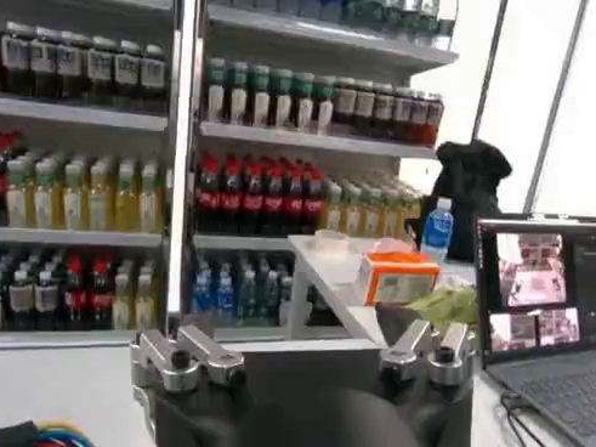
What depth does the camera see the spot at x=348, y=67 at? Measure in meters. 1.628 m
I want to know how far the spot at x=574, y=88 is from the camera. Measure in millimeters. 2247 mm
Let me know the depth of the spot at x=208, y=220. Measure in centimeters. 132.6 cm
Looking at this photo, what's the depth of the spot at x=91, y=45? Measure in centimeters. 115.0 cm
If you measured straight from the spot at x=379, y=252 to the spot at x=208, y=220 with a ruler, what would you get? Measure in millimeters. 664 mm
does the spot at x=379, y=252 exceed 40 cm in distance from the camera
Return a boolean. true
